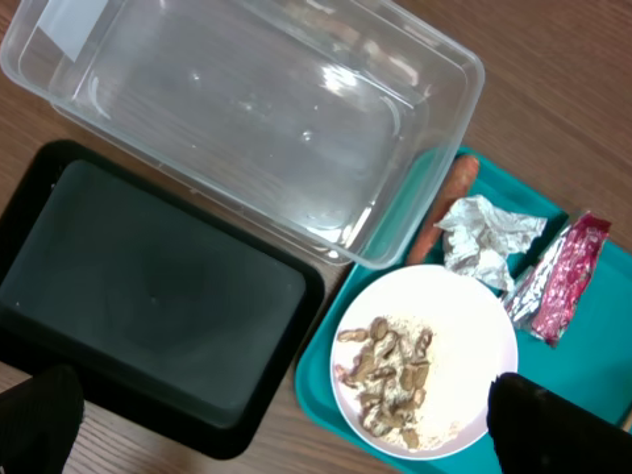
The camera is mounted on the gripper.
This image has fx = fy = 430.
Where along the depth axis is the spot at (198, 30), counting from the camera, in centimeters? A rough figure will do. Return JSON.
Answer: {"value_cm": 39}
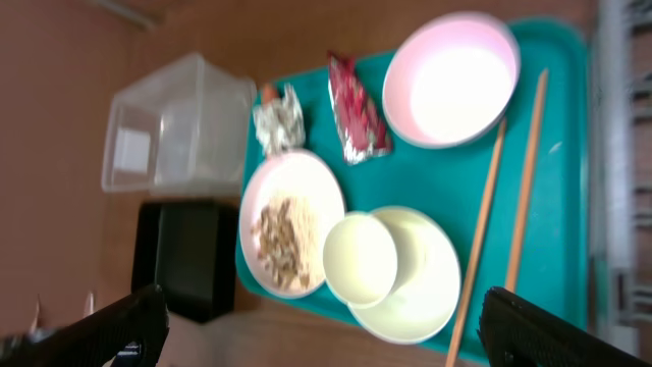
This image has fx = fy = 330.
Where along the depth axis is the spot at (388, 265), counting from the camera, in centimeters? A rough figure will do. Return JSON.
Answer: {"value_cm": 29}
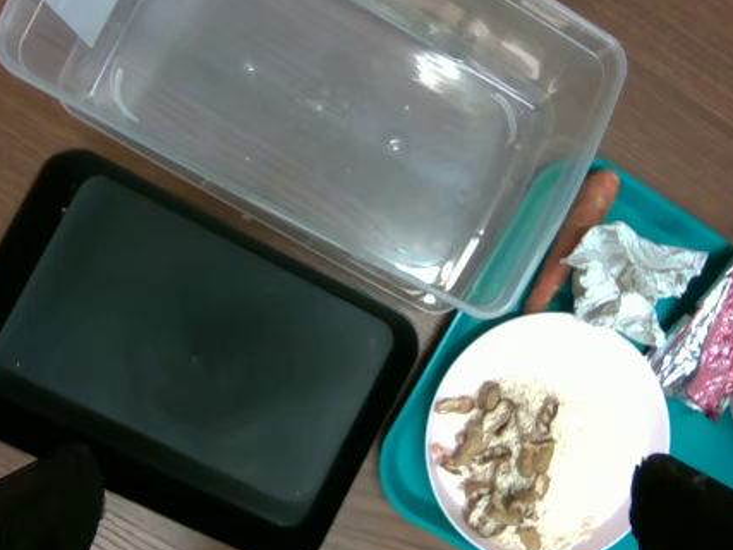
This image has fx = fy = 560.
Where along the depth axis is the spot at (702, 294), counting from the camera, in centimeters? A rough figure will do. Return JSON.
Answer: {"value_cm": 43}
